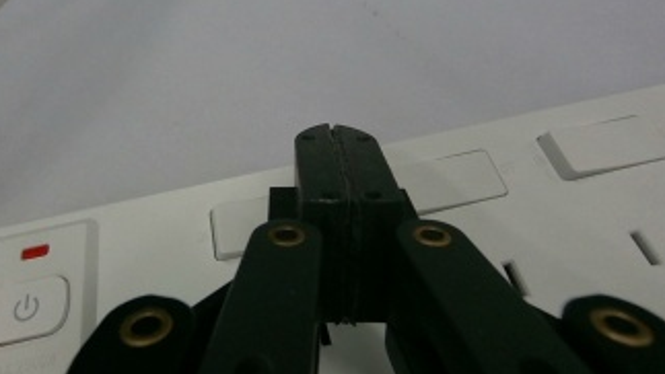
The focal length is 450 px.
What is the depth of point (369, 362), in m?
0.080
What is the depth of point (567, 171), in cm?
11.1
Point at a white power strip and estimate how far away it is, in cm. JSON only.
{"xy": [581, 188], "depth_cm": 10.9}
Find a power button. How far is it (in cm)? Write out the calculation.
Position in the image: (29, 303)
Edge pixels: (22, 282), (33, 338)
Size in the image = sqrt((33 - 22)^2 + (338 - 282)^2) = 57 px
Physical size: about 1.3 cm
Depth = focal length * physical size / size in the image = 450 * 1.3 / 57 = 10.3 cm
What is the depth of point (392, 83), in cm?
16.4
